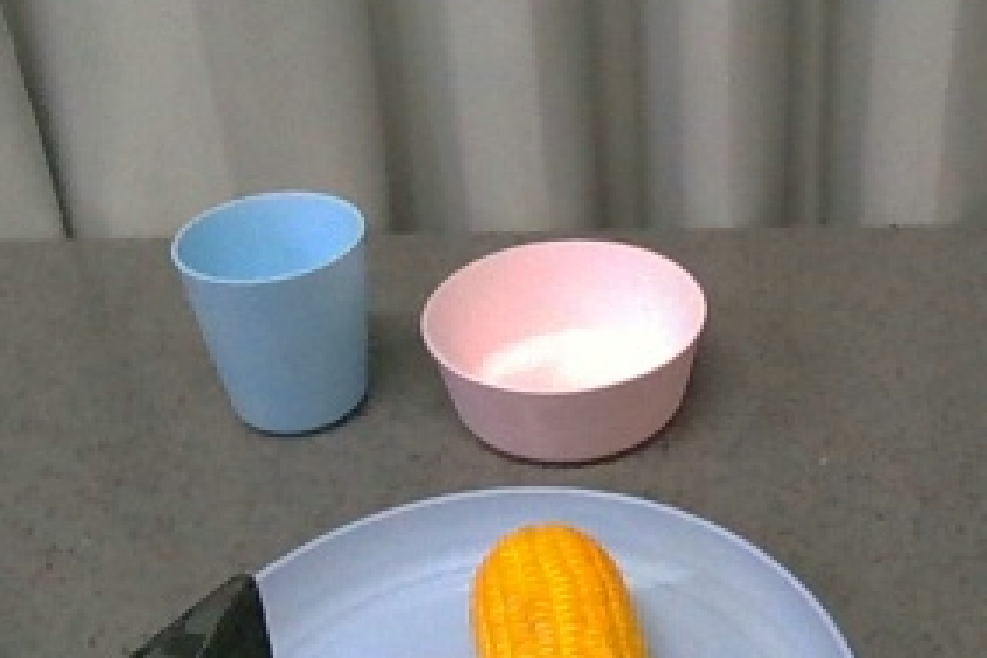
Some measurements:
The cup at (x=260, y=320) — how long is it (m)? No need to be exact.
0.10

How far off is the cup at (x=260, y=320) from whoever took this picture (m)? No need to be exact.
0.55

How much jaw opening does the cup at (x=260, y=320) require (m)? No need to be exact.
0.07

